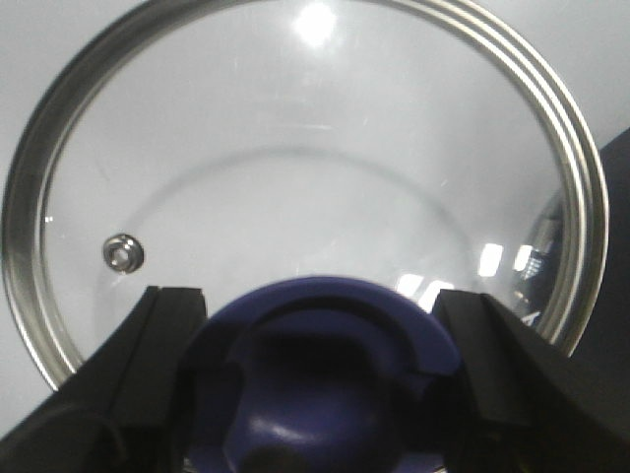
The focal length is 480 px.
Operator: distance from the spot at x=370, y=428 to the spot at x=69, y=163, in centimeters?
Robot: About 15.9 centimeters
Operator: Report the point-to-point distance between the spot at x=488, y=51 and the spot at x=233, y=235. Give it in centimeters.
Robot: About 12.2 centimeters
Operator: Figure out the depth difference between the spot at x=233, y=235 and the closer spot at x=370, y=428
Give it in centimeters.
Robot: About 11.0 centimeters
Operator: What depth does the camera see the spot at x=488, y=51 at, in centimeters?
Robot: About 17.7 centimeters
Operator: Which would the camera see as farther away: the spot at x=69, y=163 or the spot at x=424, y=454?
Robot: The spot at x=69, y=163
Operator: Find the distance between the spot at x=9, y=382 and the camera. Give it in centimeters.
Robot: About 21.2 centimeters
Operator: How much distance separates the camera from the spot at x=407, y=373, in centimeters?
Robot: About 9.2 centimeters
